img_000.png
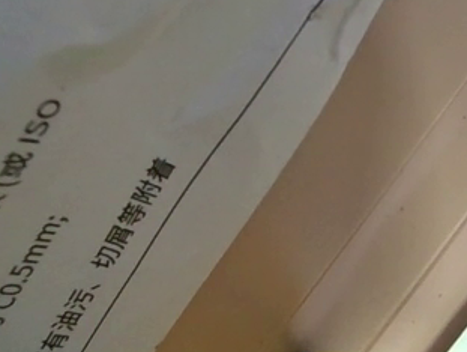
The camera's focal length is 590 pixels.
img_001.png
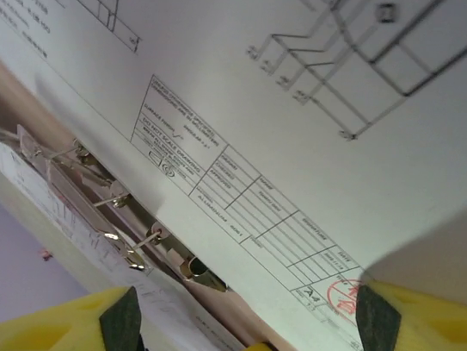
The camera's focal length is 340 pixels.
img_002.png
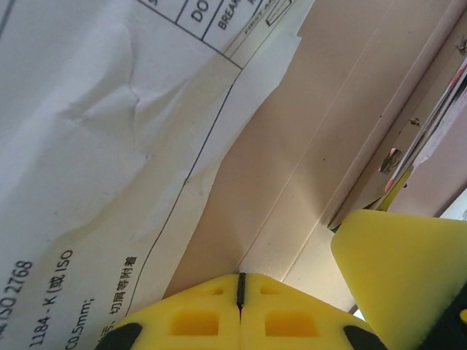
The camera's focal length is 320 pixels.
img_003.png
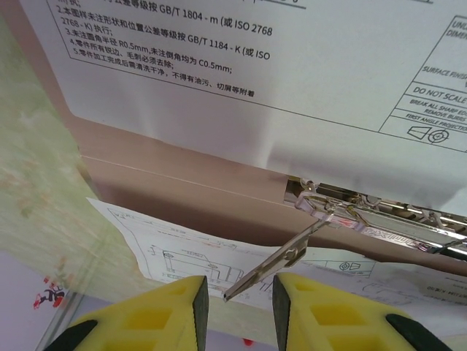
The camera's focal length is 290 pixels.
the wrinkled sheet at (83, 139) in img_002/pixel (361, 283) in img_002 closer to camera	The wrinkled sheet at (83, 139) in img_002
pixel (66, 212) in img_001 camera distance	11.2 inches
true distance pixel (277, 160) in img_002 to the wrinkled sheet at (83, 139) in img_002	1.8 inches
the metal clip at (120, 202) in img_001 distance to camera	6.5 inches
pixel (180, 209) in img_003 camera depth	6.8 inches
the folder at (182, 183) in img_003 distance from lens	5.8 inches
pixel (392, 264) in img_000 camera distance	3.7 inches
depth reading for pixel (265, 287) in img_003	10.4 inches
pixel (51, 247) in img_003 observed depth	13.1 inches
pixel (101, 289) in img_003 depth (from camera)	19.7 inches
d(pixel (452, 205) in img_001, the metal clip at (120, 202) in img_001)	5.6 inches
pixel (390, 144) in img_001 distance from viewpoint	2.4 inches
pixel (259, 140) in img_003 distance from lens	4.3 inches
